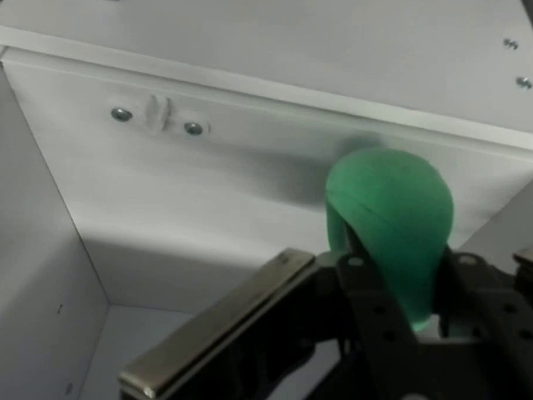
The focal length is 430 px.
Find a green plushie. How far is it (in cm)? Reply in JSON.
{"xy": [394, 195], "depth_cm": 14.3}
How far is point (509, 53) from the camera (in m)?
0.216
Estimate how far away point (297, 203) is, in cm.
23.6
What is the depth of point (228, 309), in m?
0.104
